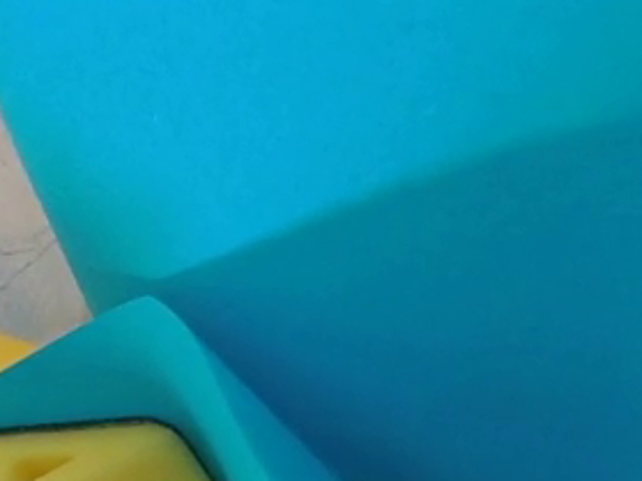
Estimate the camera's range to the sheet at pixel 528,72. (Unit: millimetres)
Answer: 53 mm
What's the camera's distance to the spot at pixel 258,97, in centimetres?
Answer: 6.9 cm
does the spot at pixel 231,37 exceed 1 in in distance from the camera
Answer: Yes
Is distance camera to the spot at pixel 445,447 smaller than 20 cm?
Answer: Yes
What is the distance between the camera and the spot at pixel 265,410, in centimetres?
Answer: 8.3 cm
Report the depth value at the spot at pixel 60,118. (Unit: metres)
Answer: 0.090 m
